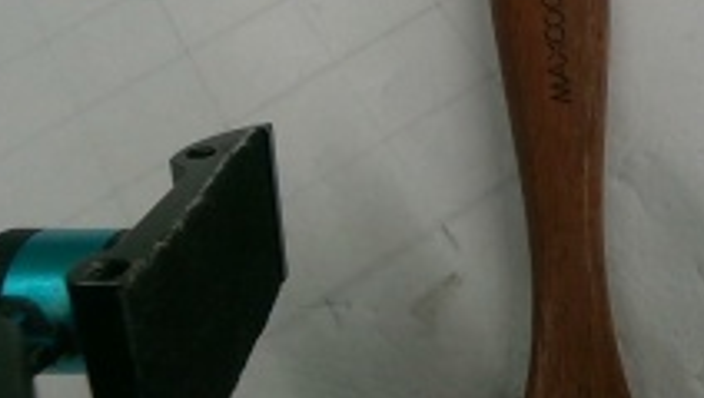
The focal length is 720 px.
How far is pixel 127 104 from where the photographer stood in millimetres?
148

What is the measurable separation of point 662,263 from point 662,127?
2.6 cm

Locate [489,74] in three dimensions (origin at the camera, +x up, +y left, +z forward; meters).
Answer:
(0.024, -0.027, 0.135)

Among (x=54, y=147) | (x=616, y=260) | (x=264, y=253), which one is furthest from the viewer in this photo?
(x=54, y=147)

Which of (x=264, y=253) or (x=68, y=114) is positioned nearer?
(x=264, y=253)

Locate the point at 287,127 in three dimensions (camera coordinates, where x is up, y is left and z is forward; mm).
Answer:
(14, 12, 140)

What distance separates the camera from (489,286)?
0.404ft

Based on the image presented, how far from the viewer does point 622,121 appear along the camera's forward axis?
0.127 m

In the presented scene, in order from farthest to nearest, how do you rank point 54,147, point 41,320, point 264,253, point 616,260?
1. point 54,147
2. point 616,260
3. point 264,253
4. point 41,320

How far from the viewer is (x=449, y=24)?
14.0 centimetres

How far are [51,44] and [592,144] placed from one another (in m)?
0.111

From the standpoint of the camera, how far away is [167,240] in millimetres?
74

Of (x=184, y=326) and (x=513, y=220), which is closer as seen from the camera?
(x=184, y=326)

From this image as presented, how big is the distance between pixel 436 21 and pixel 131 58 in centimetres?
6.2

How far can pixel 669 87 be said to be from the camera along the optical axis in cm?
12.7

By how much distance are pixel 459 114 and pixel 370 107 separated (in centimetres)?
1.7

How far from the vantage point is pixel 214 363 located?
0.271ft

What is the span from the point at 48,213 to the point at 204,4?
5.0cm

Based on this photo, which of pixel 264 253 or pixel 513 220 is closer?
pixel 264 253

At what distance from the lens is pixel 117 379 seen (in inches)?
2.73

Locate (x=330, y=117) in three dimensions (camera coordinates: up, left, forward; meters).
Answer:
(0.016, 0.004, 0.139)

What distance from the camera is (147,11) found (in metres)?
0.155
